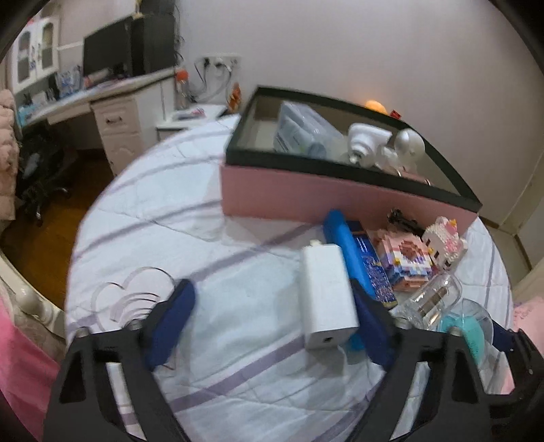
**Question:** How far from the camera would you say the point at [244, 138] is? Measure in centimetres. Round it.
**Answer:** Approximately 20 centimeters

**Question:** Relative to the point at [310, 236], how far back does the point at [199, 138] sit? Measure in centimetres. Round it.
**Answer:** Approximately 9 centimeters

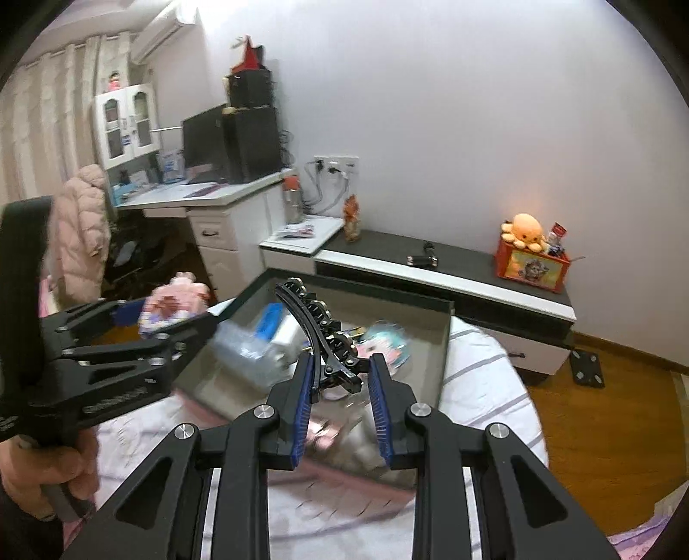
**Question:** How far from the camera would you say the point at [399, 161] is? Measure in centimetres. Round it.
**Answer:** Approximately 112 centimeters

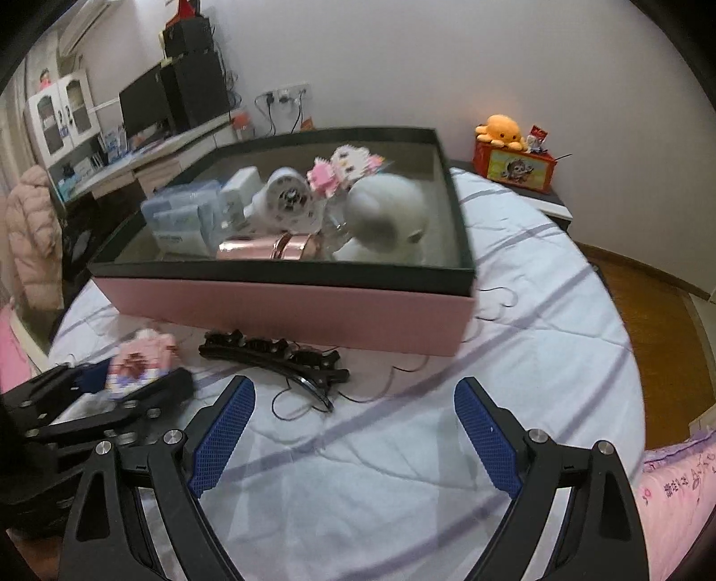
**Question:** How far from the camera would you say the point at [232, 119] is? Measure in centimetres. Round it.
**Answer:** Approximately 100 centimeters

